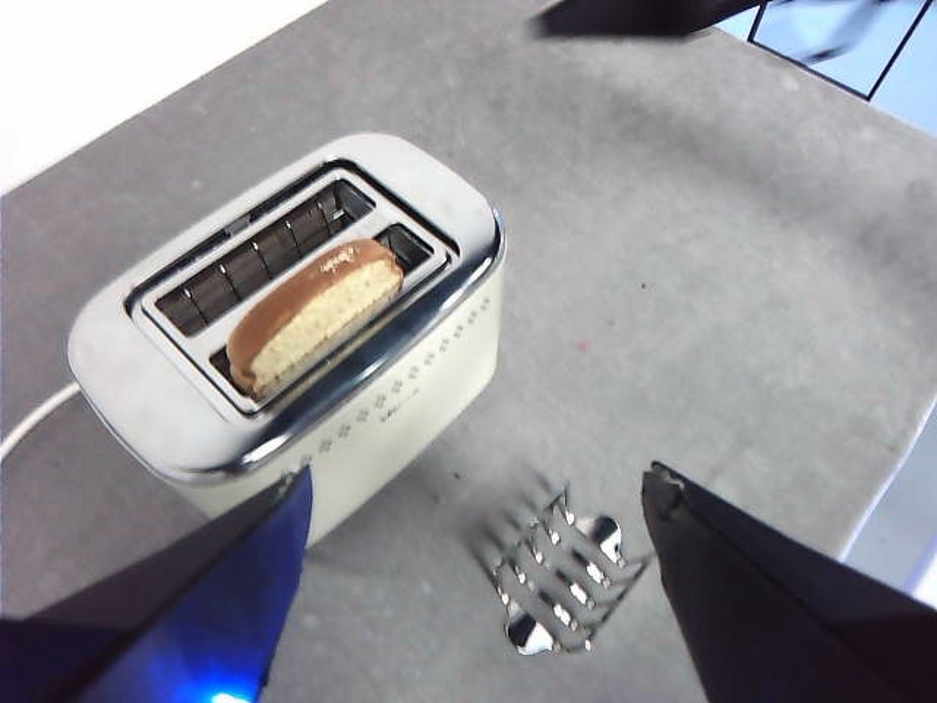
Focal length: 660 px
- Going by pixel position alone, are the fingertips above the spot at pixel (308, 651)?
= Yes
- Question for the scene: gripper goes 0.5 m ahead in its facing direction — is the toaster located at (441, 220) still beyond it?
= No
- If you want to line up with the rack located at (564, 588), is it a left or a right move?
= right
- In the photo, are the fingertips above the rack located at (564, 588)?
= Yes
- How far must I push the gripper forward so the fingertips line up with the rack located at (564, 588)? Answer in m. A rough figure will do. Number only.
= 0.28
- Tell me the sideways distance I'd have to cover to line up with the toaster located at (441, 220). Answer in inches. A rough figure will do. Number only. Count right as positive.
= -1
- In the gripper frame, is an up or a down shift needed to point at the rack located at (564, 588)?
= down
